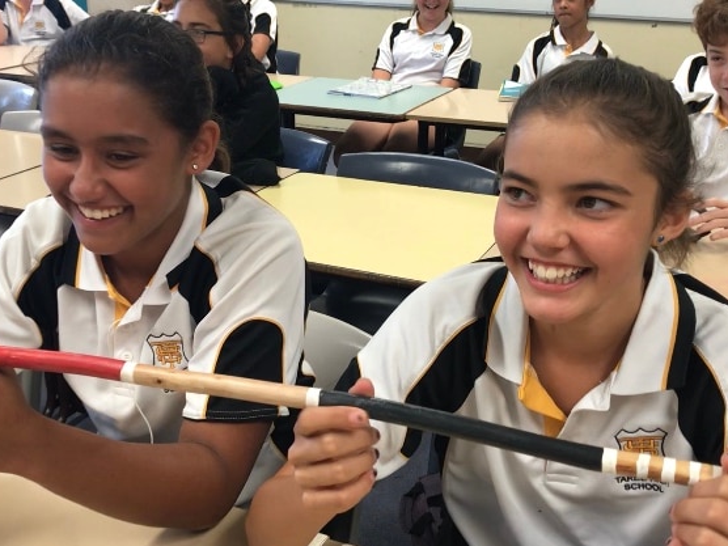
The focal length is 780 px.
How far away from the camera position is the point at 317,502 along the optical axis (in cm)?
79

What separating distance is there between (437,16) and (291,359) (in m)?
3.83

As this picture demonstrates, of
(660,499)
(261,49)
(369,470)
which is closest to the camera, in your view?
(369,470)

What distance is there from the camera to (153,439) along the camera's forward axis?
1.20 metres

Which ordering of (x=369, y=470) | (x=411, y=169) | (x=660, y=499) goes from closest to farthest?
(x=369, y=470) → (x=660, y=499) → (x=411, y=169)

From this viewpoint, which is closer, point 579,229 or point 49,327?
point 579,229

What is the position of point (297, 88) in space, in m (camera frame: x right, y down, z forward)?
(-0.32, -0.89, 3.76)

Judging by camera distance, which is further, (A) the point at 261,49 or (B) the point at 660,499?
(A) the point at 261,49

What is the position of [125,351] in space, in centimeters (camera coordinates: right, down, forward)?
(-36, 12, 117)

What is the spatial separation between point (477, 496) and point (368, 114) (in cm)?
237

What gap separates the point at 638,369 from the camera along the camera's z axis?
0.97 meters

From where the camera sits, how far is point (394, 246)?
1.90 metres

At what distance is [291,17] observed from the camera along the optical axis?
5460mm

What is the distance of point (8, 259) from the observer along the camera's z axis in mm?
1178

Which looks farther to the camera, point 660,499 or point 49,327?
point 49,327

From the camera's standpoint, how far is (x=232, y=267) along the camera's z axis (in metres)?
1.13

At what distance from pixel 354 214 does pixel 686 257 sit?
1.02 metres

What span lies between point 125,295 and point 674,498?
2.68ft

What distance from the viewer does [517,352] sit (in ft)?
3.34

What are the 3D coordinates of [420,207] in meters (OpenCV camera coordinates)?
(0.16, -0.18, 2.14)

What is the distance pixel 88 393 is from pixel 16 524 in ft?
1.01

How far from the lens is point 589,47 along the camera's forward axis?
4179mm

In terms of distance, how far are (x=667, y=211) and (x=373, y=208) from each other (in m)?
1.22
